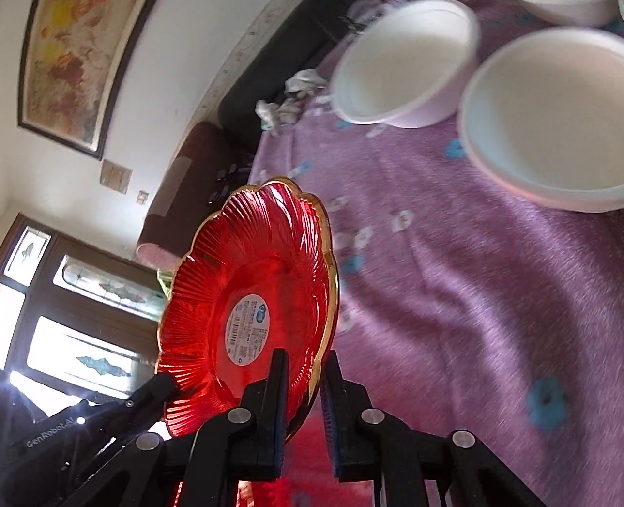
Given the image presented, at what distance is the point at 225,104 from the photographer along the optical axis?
1.53 metres

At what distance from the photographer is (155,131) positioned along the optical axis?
1.81 metres

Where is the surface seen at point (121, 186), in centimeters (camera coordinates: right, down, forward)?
(-167.9, -63.4, 221.4)

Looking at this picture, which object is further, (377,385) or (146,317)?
(146,317)

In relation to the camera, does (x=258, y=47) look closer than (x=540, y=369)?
No

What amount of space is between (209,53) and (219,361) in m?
1.83

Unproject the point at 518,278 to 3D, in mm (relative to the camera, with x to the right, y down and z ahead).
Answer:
(108, 10, 128)

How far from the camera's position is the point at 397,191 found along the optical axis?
23.5 centimetres

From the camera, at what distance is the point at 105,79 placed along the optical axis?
137.5 cm

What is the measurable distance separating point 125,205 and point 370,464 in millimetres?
2994

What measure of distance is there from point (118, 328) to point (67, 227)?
4.472 ft

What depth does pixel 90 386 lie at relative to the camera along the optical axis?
212.1 cm

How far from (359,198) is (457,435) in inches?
9.25

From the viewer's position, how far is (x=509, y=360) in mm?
115

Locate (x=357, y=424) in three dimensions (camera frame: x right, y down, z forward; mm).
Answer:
(13, 45, 69)

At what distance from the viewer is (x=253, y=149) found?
63.29 inches

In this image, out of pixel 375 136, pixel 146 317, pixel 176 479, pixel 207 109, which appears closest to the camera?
pixel 176 479

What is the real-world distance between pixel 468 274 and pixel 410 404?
0.08m

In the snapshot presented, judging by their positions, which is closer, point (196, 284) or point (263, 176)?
point (196, 284)

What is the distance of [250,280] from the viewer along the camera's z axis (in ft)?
0.58

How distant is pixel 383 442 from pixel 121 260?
3.63 metres

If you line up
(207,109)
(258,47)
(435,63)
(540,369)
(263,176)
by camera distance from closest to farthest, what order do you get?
(540,369)
(435,63)
(263,176)
(258,47)
(207,109)

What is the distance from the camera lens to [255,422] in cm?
7.1
